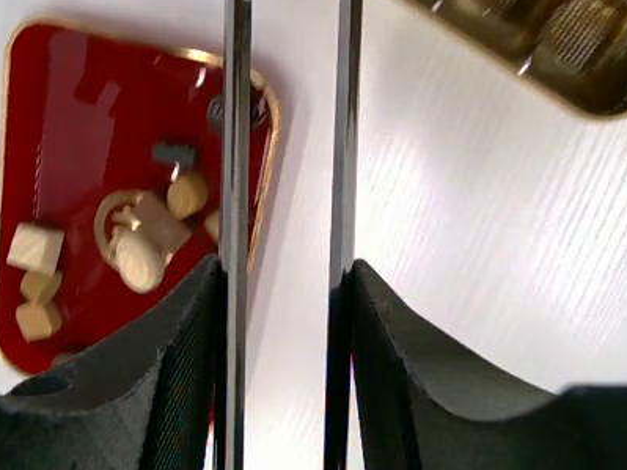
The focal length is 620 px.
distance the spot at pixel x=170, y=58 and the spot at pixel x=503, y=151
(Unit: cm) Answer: Somewhere around 18.5 centimetres.
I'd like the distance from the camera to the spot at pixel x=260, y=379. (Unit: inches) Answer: 15.4 inches.
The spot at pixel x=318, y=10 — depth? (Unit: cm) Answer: About 30.9 centimetres.
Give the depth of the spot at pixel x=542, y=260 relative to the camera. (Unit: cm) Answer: About 32.5 centimetres.
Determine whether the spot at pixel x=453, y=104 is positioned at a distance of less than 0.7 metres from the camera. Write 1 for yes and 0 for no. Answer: 1
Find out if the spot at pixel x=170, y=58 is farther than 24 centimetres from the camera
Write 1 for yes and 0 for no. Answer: 1
